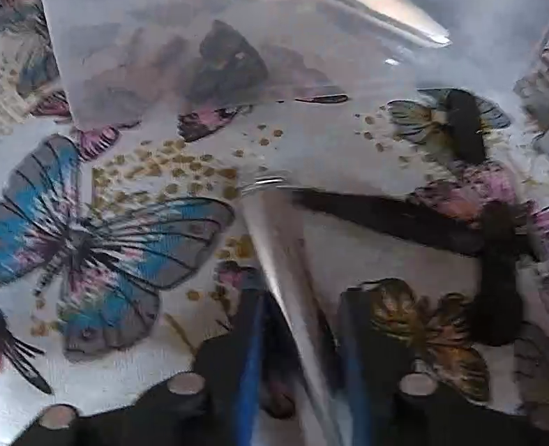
the point at (392, 61) depth estimate - 182 millimeters
the point at (264, 26) depth (from camera) - 147 millimeters
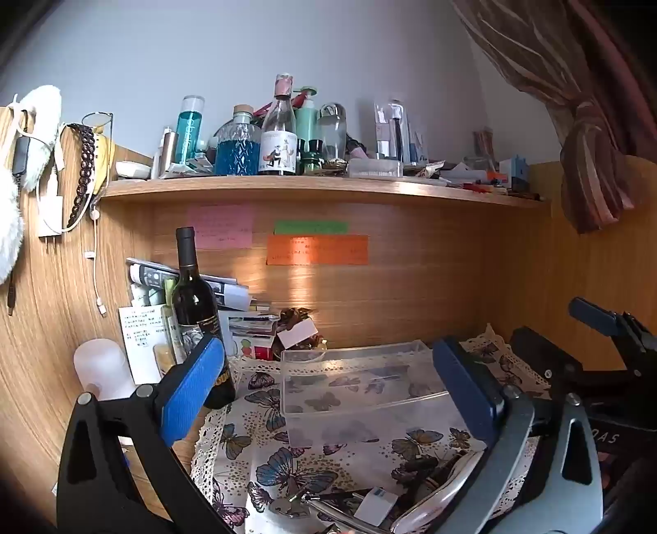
the point at (268, 347) depth estimate - 420 millimeters
the point at (194, 218) depth (from camera) - 459 millimeters
